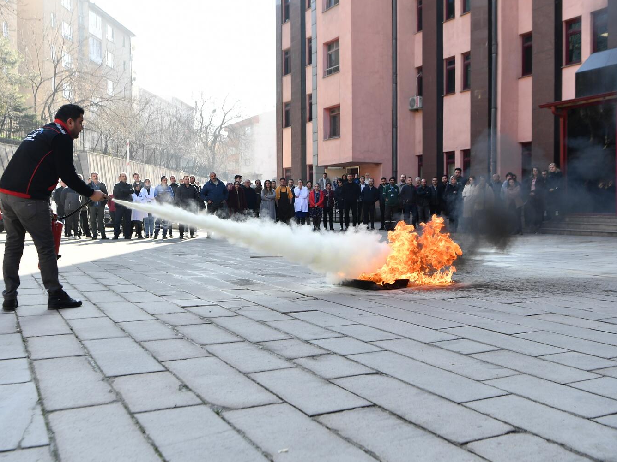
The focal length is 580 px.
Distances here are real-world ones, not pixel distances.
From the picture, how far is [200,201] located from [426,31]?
12768 mm

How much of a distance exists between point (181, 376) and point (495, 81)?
64.3 feet

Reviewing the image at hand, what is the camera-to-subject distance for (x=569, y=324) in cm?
513

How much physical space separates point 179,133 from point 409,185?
43721 millimetres

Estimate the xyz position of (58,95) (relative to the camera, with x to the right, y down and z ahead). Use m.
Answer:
(-17.03, -9.26, 39.82)

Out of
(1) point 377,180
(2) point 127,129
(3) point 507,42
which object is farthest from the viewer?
(2) point 127,129

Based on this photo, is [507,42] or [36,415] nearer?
[36,415]

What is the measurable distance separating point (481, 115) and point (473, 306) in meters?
16.4

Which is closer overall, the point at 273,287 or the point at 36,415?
the point at 36,415

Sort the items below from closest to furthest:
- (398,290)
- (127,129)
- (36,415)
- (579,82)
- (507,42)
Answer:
(36,415), (398,290), (579,82), (507,42), (127,129)

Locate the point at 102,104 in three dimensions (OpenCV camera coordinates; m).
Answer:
(-12.86, -7.88, 36.44)

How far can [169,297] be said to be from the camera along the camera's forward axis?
6.72 meters

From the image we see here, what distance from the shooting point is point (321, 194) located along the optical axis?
19.7m

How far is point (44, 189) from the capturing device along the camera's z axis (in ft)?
19.6

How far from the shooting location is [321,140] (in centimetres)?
2818

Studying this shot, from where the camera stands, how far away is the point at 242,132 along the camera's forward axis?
221ft

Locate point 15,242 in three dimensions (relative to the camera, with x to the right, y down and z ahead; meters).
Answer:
(-2.96, 0.11, 5.91)

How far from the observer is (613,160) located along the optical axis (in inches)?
660

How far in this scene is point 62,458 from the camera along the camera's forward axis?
2.47 metres

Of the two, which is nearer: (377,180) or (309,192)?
(309,192)

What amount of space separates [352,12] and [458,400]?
24.8 m

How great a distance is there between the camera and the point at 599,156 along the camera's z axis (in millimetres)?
17056

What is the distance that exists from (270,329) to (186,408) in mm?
1944
